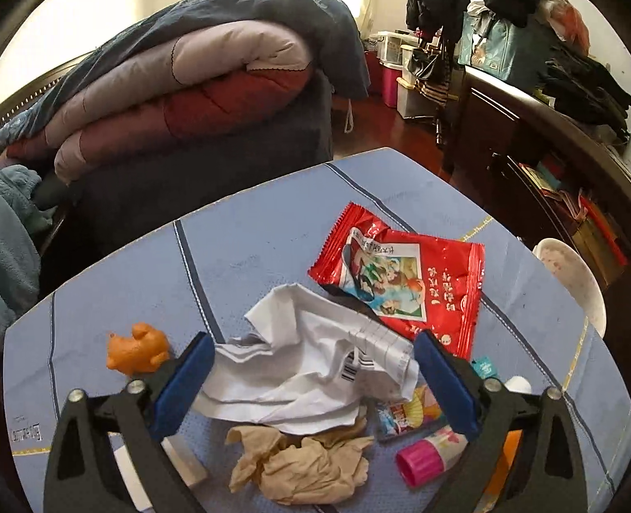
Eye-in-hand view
**I want to know how far the pink-capped glue stick at (428, 457) is from the camera.**
7.7 cm

**So is the orange toy at (137, 352) further from the camera than 5 cm, would you say?**
yes

**What distance separates the spot at (354, 171) from the camera?**
25.2 cm

**From where this photo was taken, how far away is the crumpled white paper at (315, 366)?**
10.5 cm

**What depth does the camera see the spot at (243, 60) at?**
22.6 cm

**For this image, determine the depth of the red snack wrapper at (405, 280).**
15.4 cm

**Depth of the blue-clothed table at (250, 244) from the viewer?**
18.6 cm

